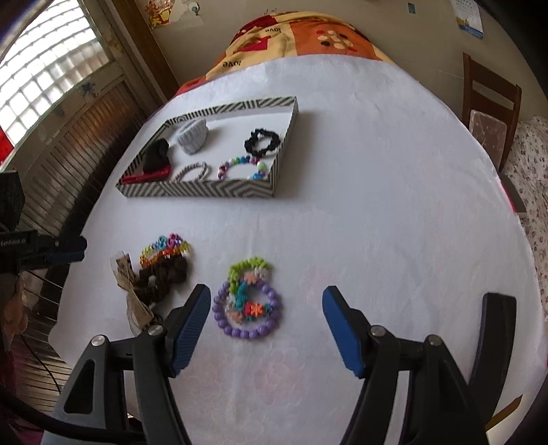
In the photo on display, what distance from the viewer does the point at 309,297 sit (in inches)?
7.57

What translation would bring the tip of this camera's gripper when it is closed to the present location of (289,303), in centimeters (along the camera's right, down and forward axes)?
(2.3, 3.0, 6.5)

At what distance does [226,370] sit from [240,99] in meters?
0.500

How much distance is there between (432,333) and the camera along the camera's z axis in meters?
0.138

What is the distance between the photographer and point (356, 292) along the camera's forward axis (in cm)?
18.2

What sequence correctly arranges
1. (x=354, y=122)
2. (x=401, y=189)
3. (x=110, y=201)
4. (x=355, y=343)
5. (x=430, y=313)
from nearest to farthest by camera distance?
(x=355, y=343) → (x=430, y=313) → (x=401, y=189) → (x=354, y=122) → (x=110, y=201)

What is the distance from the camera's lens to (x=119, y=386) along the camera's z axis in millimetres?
51

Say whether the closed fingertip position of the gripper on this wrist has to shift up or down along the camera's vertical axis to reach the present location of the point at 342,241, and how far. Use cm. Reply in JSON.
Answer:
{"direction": "up", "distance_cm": 2.9}

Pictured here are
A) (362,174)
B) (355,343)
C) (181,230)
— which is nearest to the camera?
(355,343)

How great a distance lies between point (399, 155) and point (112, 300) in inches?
19.15

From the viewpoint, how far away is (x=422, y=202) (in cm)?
20.6

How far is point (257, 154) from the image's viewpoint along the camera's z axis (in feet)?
0.976

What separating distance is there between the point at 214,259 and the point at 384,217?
0.203 m

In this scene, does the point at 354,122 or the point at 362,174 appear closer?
the point at 362,174

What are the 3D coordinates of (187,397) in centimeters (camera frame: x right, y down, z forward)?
(-8.2, 17.6, 16.3)

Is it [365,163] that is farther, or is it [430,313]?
[365,163]

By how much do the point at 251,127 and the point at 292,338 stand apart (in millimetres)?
354

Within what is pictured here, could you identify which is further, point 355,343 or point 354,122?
point 354,122

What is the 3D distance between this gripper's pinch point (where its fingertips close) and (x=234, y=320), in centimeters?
8.8

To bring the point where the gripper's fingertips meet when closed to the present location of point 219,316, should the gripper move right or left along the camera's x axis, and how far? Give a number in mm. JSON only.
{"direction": "left", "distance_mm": 46}

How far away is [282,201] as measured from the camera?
0.256 metres

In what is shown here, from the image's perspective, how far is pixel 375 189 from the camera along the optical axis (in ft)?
0.763

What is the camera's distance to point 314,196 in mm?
248

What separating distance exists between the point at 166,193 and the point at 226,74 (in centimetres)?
38.5

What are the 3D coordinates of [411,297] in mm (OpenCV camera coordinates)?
(144, 63, 163)

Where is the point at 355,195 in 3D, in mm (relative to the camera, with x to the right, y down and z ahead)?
(110, -46, 235)

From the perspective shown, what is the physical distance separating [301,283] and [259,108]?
1.140 feet
